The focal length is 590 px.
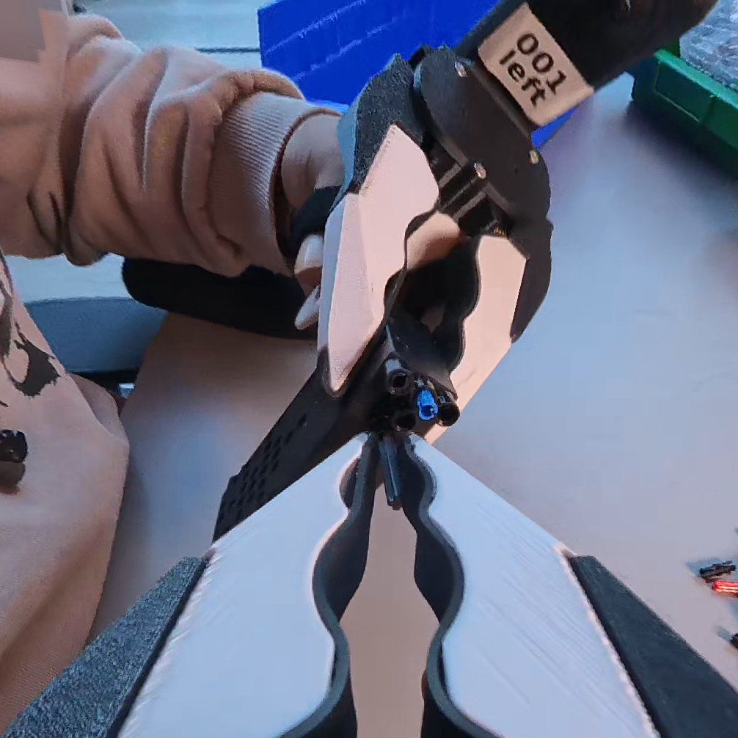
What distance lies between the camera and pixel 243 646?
0.073 metres

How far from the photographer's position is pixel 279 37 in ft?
1.768

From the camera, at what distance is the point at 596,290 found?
16.31 inches

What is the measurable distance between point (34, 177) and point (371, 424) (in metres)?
0.301

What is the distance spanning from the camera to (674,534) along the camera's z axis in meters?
0.264

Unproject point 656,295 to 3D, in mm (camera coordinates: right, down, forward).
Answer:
(193, -43, 407)

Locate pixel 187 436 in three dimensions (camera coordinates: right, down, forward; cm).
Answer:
(-9.9, 4.2, 32.8)

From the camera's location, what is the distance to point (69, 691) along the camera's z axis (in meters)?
0.067

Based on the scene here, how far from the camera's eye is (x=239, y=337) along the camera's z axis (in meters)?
0.393

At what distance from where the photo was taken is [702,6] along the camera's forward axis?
0.667ft

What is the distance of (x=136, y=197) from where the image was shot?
362 millimetres

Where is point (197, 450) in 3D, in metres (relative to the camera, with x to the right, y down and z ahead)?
(-0.092, 0.048, 0.320)

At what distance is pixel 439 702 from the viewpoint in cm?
6.4
